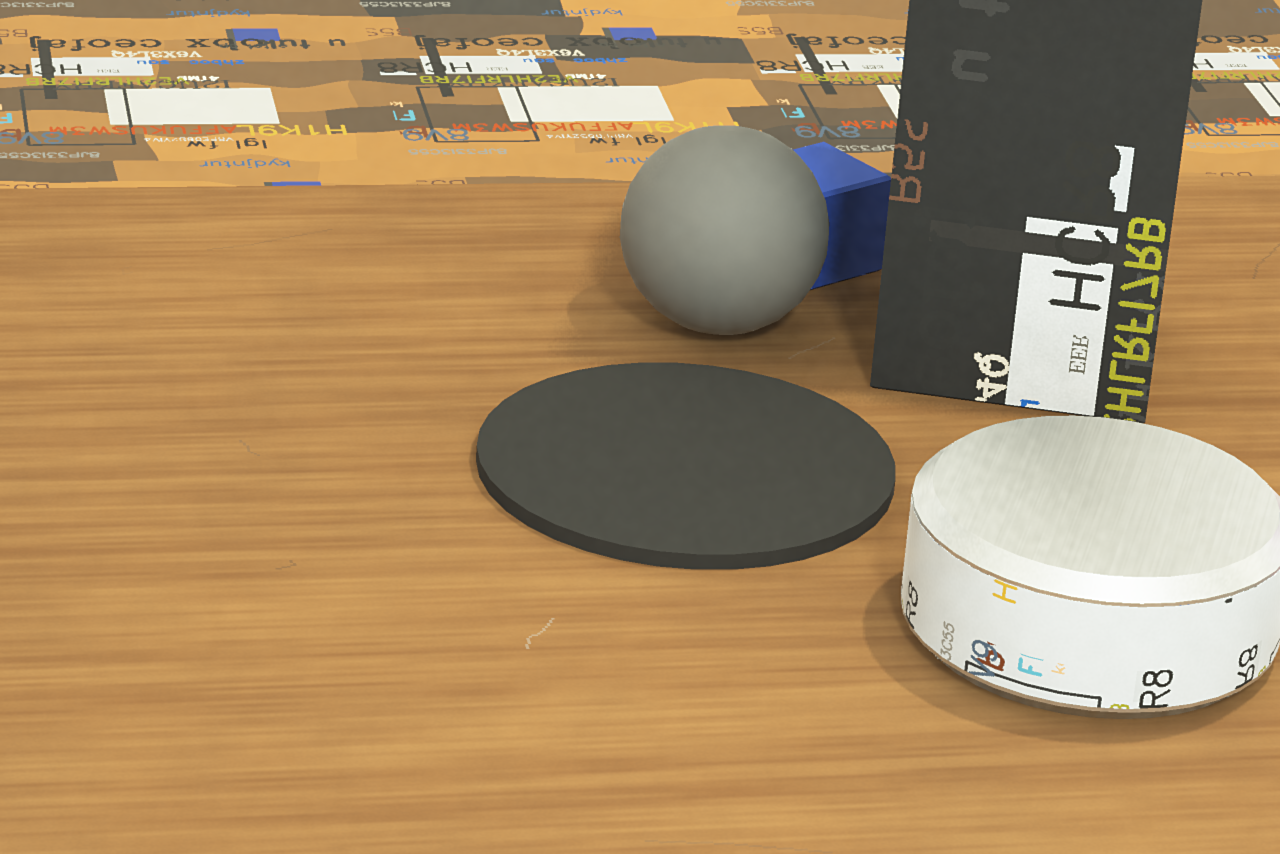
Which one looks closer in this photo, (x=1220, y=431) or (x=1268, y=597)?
(x=1268, y=597)

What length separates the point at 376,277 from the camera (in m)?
1.092

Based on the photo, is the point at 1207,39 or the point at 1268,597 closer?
the point at 1268,597

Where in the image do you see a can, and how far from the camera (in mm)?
(1094, 566), 901 mm

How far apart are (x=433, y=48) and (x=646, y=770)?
230.3 cm

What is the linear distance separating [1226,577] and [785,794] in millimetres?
109

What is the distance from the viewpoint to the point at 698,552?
0.961m

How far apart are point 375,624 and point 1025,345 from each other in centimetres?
20.0

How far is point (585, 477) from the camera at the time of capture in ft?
3.248

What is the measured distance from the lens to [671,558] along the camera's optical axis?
96.0 cm

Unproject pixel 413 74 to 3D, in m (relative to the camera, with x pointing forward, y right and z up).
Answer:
(3.102, -0.167, 0.260)

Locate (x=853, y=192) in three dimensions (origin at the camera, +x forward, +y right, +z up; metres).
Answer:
(1.097, 0.056, 0.061)

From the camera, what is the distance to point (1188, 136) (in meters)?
3.096

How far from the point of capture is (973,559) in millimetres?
908

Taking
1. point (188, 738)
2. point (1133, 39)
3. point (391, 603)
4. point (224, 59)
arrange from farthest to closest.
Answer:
point (224, 59) > point (1133, 39) > point (391, 603) > point (188, 738)

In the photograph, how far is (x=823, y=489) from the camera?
0.993m

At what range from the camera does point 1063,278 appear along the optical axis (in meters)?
1.031

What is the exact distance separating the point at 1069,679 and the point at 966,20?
18.2cm
